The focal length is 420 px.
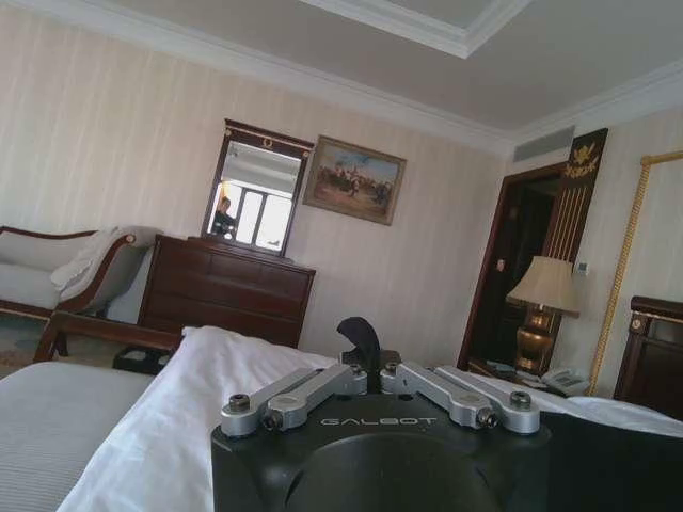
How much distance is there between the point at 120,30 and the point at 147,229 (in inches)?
67.16

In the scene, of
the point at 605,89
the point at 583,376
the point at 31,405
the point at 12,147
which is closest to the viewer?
the point at 31,405

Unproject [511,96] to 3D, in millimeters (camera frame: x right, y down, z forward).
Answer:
(1289, -1266, 3206)

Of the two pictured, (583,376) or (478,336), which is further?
(478,336)

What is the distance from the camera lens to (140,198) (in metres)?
3.363

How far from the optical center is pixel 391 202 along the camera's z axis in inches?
147.89

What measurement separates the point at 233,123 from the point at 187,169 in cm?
52.9

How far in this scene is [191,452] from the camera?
29.66 inches

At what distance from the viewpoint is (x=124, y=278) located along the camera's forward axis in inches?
115.43

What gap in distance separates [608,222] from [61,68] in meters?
4.057

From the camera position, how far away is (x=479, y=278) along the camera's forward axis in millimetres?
3894

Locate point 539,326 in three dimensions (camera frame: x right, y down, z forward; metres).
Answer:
(1.224, 0.409, 2.618)

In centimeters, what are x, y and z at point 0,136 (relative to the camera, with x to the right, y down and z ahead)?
(-259.1, -95.0, 315.3)

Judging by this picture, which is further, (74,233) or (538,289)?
(74,233)

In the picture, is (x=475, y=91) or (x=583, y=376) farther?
(x=475, y=91)

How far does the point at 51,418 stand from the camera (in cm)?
106.3

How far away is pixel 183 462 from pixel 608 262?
2.604 meters

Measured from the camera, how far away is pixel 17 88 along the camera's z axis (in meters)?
3.160

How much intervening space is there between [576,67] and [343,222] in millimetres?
2017

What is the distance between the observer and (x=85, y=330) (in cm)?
150.8

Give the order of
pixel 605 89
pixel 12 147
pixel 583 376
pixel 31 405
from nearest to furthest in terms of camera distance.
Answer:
pixel 31 405
pixel 583 376
pixel 605 89
pixel 12 147

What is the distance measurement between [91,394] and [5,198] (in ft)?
9.166

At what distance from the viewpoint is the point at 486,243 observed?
12.987ft
